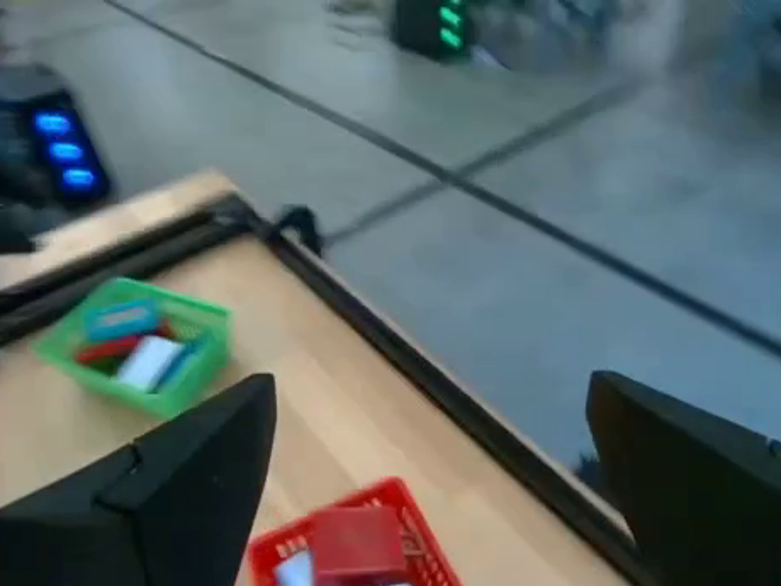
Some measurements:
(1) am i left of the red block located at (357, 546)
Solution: No.
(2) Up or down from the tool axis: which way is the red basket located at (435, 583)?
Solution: Down.
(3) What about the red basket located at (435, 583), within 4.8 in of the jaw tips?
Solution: No.
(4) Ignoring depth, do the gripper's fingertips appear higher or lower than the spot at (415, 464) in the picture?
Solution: Higher.
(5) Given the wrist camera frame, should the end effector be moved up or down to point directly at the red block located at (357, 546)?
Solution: Down.
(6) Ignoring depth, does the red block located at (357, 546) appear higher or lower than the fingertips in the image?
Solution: Lower.
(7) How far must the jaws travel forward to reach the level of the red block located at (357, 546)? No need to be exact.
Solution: Approximately 7 in.
